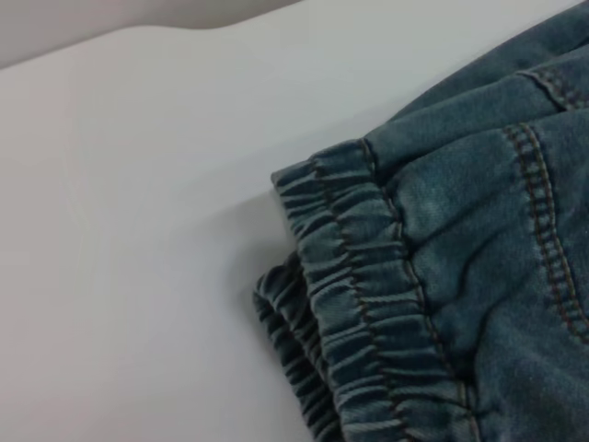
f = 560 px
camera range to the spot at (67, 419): 21.1 centimetres
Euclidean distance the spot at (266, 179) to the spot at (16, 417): 13.8 centimetres
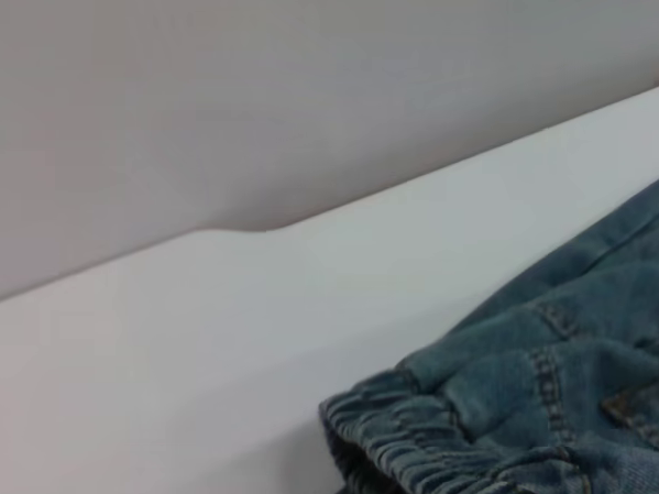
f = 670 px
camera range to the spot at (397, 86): 41.6 centimetres
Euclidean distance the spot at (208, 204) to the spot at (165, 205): 2.7 centimetres
